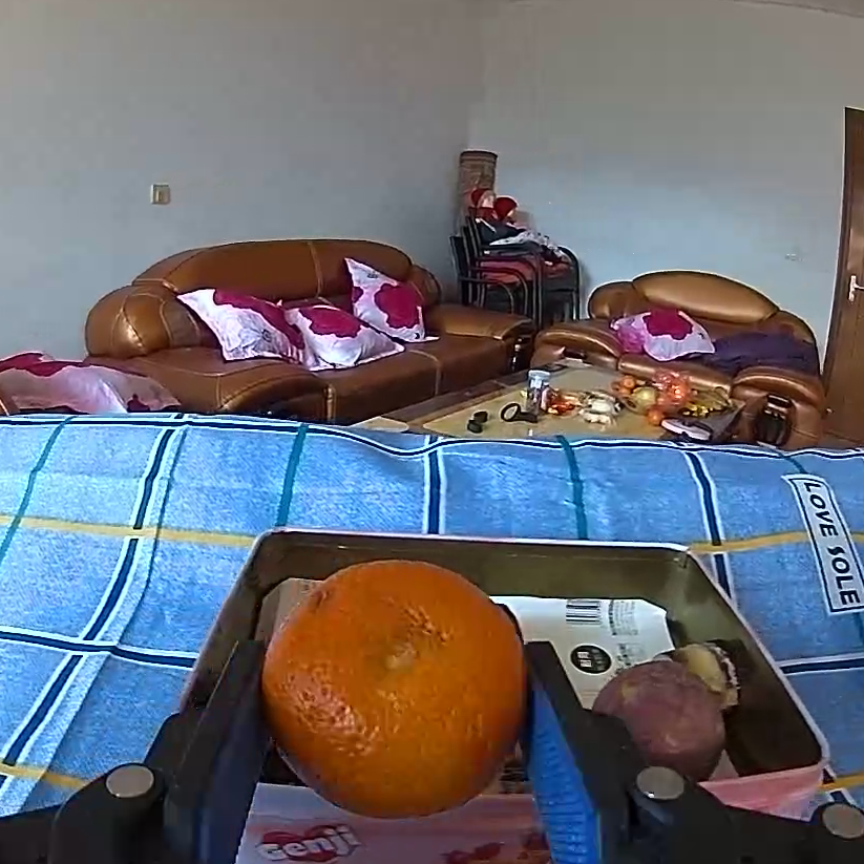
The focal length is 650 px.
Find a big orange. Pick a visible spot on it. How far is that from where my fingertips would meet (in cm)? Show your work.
Where the fingertips would meet: at (393, 668), depth: about 12.9 cm
Big orange: at (395, 678), depth: about 9.3 cm
Forward = object depth - fingertip depth = 9.3 - 12.9 = -3.6 cm
Right of the fingertips: about 0.0 cm
Down from the fingertips: about -0.8 cm
Total distance = sqrt(forward^2 + right^2 + down^2) = sqrt((-3.6)^2 + 0.0^2 + (-0.8)^2) = 3.7 cm
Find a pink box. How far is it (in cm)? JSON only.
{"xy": [483, 849], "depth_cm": 15.4}
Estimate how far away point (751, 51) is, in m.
2.87
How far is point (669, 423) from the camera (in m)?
1.68
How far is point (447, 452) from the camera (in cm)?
36.1
